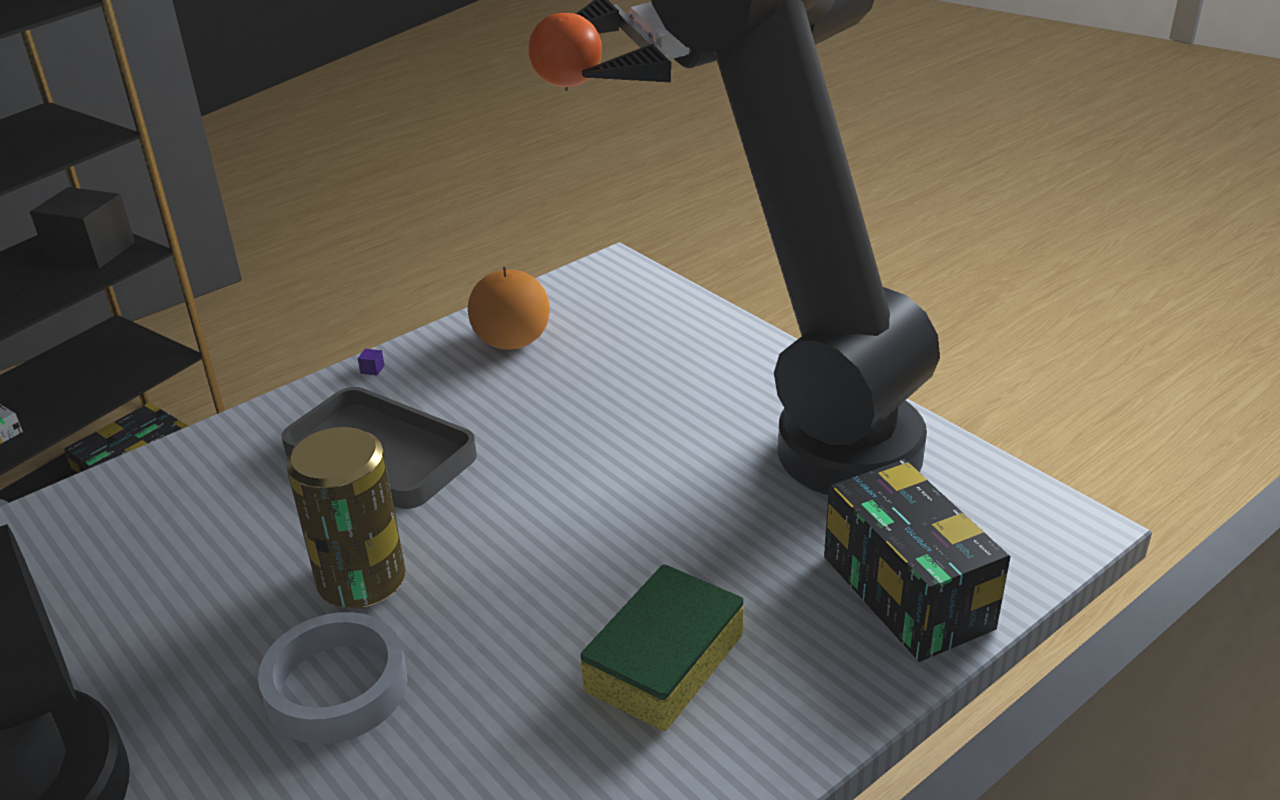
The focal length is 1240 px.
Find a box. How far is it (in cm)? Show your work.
Position in the image: (915, 559)
Edges: (847, 479), (986, 633)
Apparent span = sqrt((986 - 847)**2 + (633 - 479)**2) = 207 px
True span ~ 14.3 cm
Distance from the camera = focal length * true span / apparent span = 1240 * 14.3 / 207 = 85.7 cm
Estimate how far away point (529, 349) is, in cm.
118.2
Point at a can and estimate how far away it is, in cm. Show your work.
Position in the image: (347, 516)
Edges: (327, 429), (371, 604)
Apparent span = sqrt((371 - 327)**2 + (604 - 429)**2) = 180 px
True span ~ 13.2 cm
Distance from the camera = focal length * true span / apparent span = 1240 * 13.2 / 180 = 90.9 cm
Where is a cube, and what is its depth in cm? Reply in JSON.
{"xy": [371, 362], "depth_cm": 114.6}
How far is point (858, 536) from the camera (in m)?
0.875
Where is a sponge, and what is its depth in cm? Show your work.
Position in the image: (662, 646)
Edges: (613, 705), (709, 584)
Apparent span = sqrt((709 - 613)**2 + (705 - 584)**2) = 154 px
True span ~ 10.8 cm
Distance from the camera = focal length * true span / apparent span = 1240 * 10.8 / 154 = 87.0 cm
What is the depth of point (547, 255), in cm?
282.4
